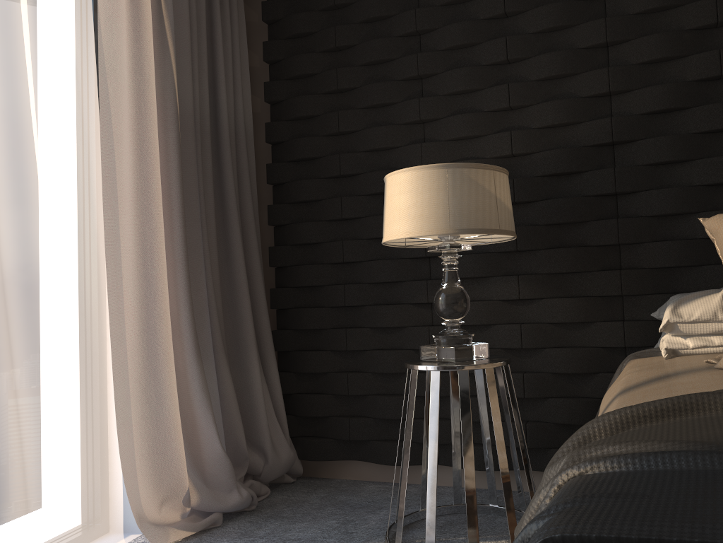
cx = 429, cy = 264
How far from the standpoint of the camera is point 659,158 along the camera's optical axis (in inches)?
93.0

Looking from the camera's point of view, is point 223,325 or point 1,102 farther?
point 223,325

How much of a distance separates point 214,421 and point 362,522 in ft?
2.17

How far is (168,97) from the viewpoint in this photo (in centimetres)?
234

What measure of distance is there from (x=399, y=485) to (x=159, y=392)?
2.99 feet

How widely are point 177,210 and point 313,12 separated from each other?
4.04 feet

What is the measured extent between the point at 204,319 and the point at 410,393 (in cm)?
95

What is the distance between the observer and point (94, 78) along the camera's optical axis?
6.88ft

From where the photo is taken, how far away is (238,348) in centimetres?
266

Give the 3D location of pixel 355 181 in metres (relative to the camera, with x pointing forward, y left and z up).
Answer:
(2.85, 0.34, 0.38)

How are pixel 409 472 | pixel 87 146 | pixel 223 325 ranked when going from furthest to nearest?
pixel 409 472
pixel 223 325
pixel 87 146

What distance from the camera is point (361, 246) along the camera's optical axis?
2.80 m

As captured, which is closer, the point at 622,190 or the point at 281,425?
the point at 622,190

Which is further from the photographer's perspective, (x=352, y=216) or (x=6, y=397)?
(x=352, y=216)

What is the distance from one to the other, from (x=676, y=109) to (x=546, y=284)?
83 cm

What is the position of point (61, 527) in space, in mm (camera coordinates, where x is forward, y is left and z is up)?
(1869, 1109, -789)

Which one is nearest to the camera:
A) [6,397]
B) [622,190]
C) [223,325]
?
[6,397]

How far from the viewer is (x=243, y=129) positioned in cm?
293

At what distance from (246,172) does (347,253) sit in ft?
2.06

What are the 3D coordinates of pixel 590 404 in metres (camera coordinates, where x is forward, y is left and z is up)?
(2.42, -0.63, -0.54)

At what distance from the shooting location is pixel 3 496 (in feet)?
5.42

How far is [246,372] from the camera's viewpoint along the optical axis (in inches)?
104

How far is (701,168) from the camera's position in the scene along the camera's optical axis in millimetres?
2324
